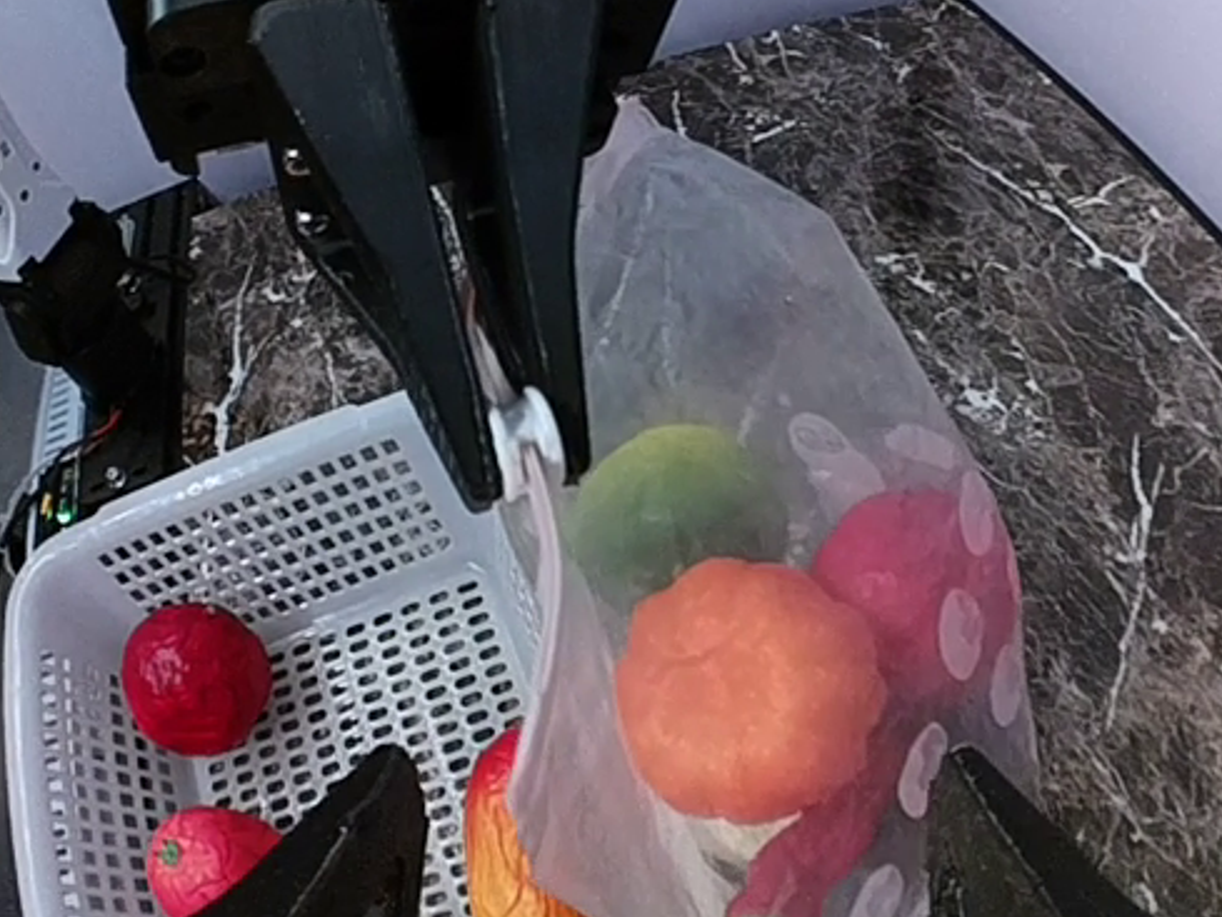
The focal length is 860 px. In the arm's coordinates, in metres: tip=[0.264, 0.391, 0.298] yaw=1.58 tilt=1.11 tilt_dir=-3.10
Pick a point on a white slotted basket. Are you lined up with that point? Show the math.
White slotted basket: pixel (388, 598)
Going straight down, the gripper lands at: (720, 893)
Error right in the picture ≈ -0.163 m
Error up in the picture ≈ 0.139 m
Picture right, in the arm's axes = (cos(yaw), sin(yaw)) = (cos(1.58), sin(1.58)) = (-0.009, 1.000)
Picture up, in the arm's axes = (-sin(yaw), cos(yaw)) = (-1.000, -0.009)
Move = error right × picture right + error up × picture up = -0.163 × (-0.009, 1.000) + 0.139 × (-1.000, -0.009) = (-0.138, -0.164) m
New position = tip + move = (0.264, 0.391) + (-0.138, -0.164) = (0.126, 0.227) m
Length of the move = √((-0.138)² + (-0.164)²) = 0.214 m
Lined up (within 0.02 m)? 0.214 ≥ 0.02, so no
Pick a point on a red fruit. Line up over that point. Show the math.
Red fruit: pixel (193, 673)
Going straight down, the gripper lands at: (720, 893)
Error right in the picture ≈ -0.223 m
Error up in the picture ≈ 0.071 m
Picture right, in the arm's axes = (cos(yaw), sin(yaw)) = (cos(1.58), sin(1.58)) = (-0.009, 1.000)
Picture up, in the arm's axes = (-sin(yaw), cos(yaw)) = (-1.000, -0.009)
Move = error right × picture right + error up × picture up = -0.223 × (-0.009, 1.000) + 0.071 × (-1.000, -0.009) = (-0.069, -0.224) m
New position = tip + move = (0.264, 0.391) + (-0.069, -0.224) = (0.195, 0.167) m
Length of the move = √((-0.069)² + (-0.224)²) = 0.234 m
Lined up to begin with (within 0.02 m)? 0.234 ≥ 0.02, so no
